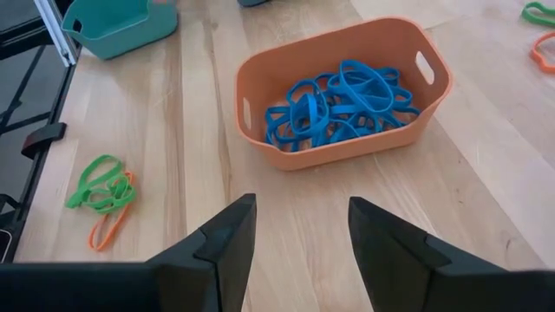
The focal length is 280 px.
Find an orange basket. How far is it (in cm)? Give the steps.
Pixel: (382, 42)
Endpoints: (327, 32), (358, 155)
Apparent size = sqrt((358 - 327)**2 + (155 - 32)**2) = 127 px
Physical size ~ 11.0 cm
Distance from the camera = focal length * physical size / apparent size = 280 * 11.0 / 127 = 24.3 cm
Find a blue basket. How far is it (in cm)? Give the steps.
Pixel: (108, 38)
Endpoints: (63, 29), (173, 29)
Apparent size = 173 - 63 = 110 px
Physical size ~ 15.2 cm
Distance from the camera = focal length * physical size / apparent size = 280 * 15.2 / 110 = 38.7 cm
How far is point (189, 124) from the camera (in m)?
0.31
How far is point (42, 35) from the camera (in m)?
0.50
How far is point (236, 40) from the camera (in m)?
0.37
